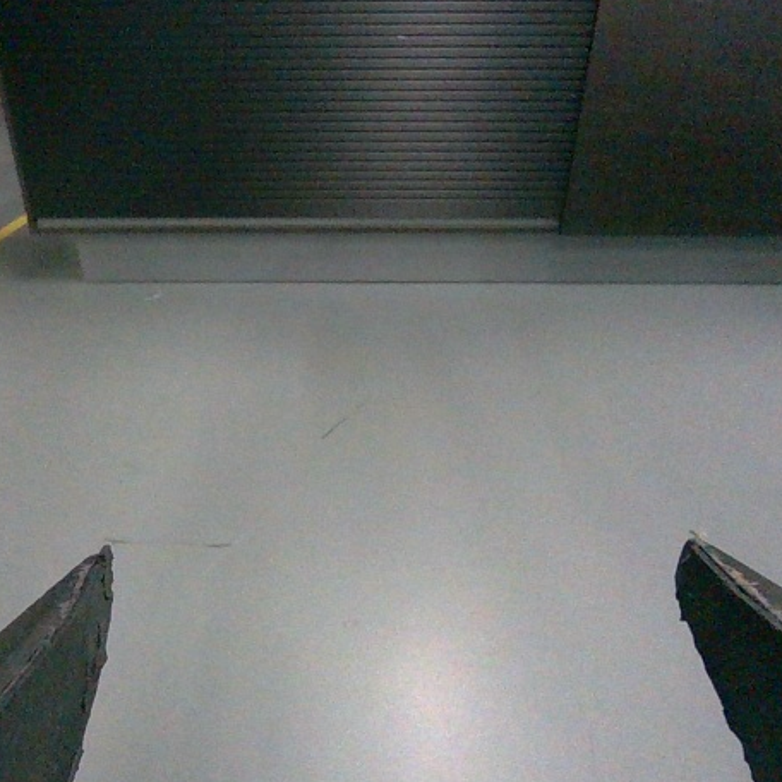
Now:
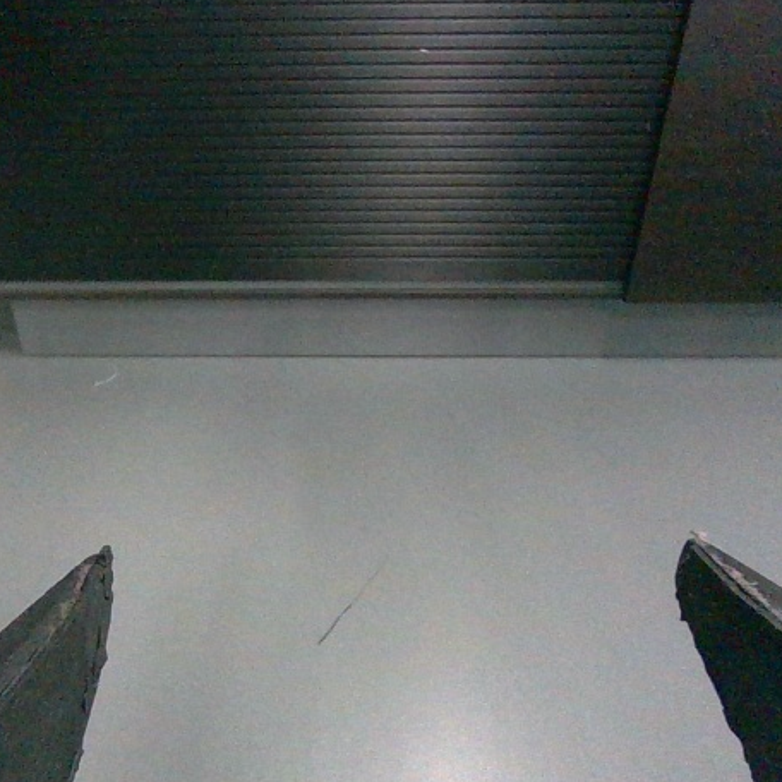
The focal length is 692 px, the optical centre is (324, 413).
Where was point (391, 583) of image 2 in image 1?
[383, 452]
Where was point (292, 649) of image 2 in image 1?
[305, 492]
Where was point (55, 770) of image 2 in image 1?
on the gripper
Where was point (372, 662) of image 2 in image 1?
[367, 499]
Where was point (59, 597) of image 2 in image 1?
on the gripper
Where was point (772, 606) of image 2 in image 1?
on the gripper
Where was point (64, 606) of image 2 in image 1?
on the gripper
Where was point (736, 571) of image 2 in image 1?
on the gripper
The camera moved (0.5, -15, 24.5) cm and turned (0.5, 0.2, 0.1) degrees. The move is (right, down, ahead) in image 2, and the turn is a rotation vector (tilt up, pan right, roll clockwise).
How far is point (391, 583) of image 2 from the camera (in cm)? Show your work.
Same point in image 1: (383, 452)
Lens distortion: small
Without the rotation = (383, 452) rotated by (-0.5, -0.2, -0.1) degrees = (381, 458)
Parallax in y = 458 - 583 = -125 px
Pixels from centre = 458 - 413 = 45 px
Depth = (focal length × move down - pixels from centre × move ahead) / parallax = (692 × (-15) - 45 × 24.5) / (-125) = (-10380 - 1102.5) / (-125) = -11482.5 / (-125) = 91.9 cm
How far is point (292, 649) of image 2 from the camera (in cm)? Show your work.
Same point in image 1: (305, 492)
Lens distortion: small
Without the rotation = (305, 492) rotated by (-0.5, -0.2, -0.1) degrees = (303, 498)
Parallax in y = 498 - 649 = -151 px
Pixels from centre = 498 - 413 = 85 px
Depth = (focal length × move down - pixels from centre × move ahead) / parallax = (692 × (-15) - 85 × 24.5) / (-151) = (-10380 - 2082.5) / (-151) = -12462.5 / (-151) = 82.5 cm
